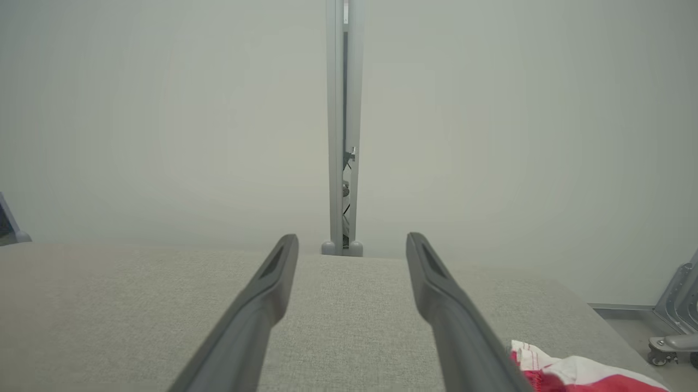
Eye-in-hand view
What's the range from the camera to pixel (424, 262)? Roughly is fine. Spell it out.
Answer:
Nine centimetres.
Is the distance from the camera to pixel (127, 369) smaller than the distance from the camera to pixel (132, 127)?
Answer:
Yes.
Looking at this photo, would you say pixel (643, 240) is nearer to the camera than pixel (541, 45)?
Answer:
No.
Straight-line distance, pixel (541, 45) to pixel (155, 95)? Roughly is fine. Spell it out.
Answer:
Eighty-five centimetres.
